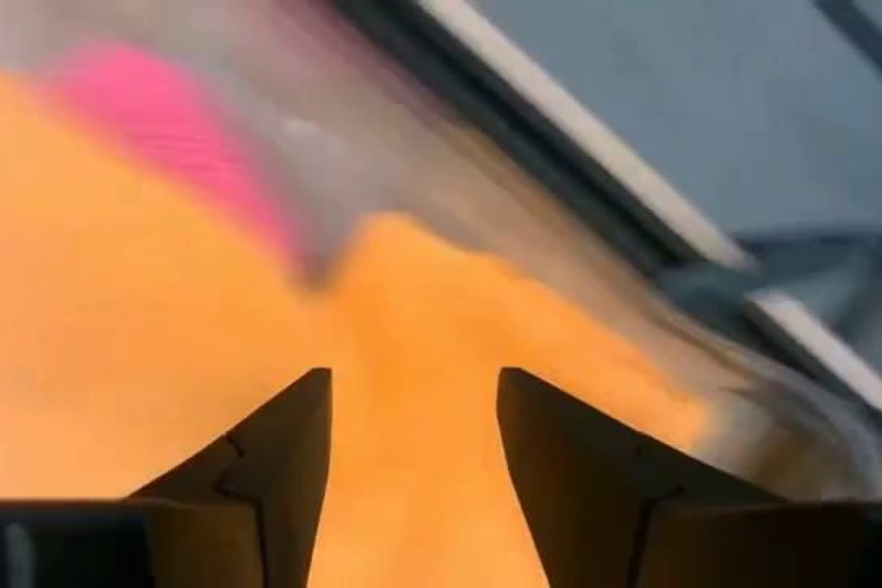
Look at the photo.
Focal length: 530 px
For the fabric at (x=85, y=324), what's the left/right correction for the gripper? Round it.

12 centimeters left

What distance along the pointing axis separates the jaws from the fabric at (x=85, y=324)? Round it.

9 centimeters

